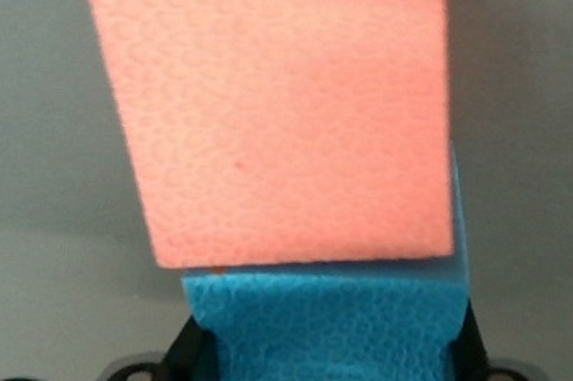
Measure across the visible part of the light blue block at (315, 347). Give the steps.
True size ≈ 5.3 cm
Opposite edges: (219, 363), (462, 323)
Size in the image = √((462 - 219)² + (363 - 323)²) = 246 px
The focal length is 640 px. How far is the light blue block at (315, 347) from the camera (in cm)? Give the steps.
Depth = focal length × true size / size in the image = 640 × 5.3 / 246 = 13.8 cm
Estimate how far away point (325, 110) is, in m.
0.111
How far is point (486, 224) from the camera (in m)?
0.193
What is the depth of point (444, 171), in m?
0.116
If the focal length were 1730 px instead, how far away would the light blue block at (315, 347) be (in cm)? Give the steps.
Depth = focal length × true size / size in the image = 1730 × 5.3 / 246 = 37.3 cm
